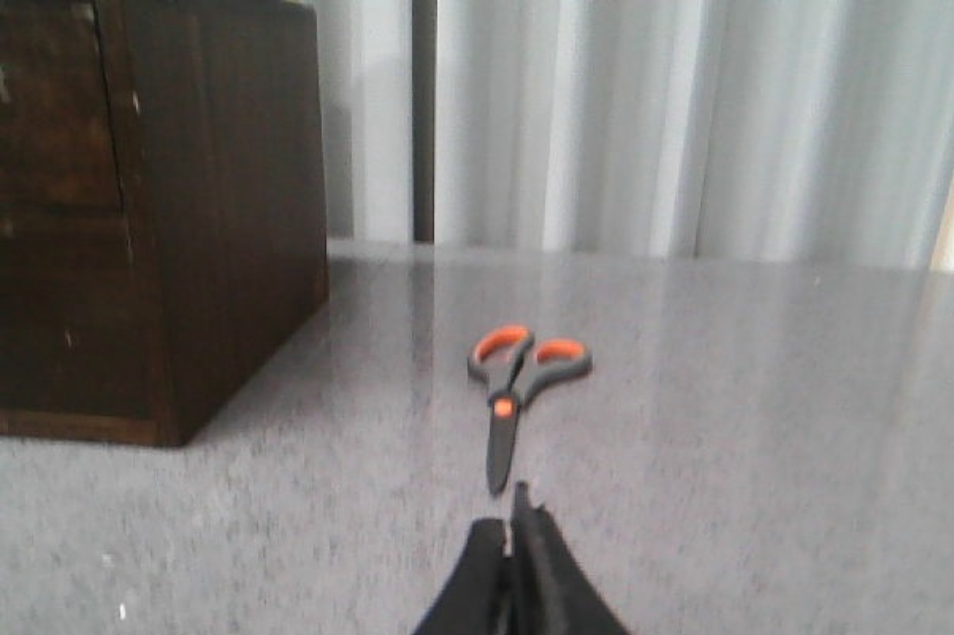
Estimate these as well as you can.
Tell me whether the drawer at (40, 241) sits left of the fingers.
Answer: yes
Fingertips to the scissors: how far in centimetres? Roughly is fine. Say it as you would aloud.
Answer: thirty-six centimetres
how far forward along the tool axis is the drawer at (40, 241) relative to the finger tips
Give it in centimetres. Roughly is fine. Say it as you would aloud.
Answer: twenty-four centimetres
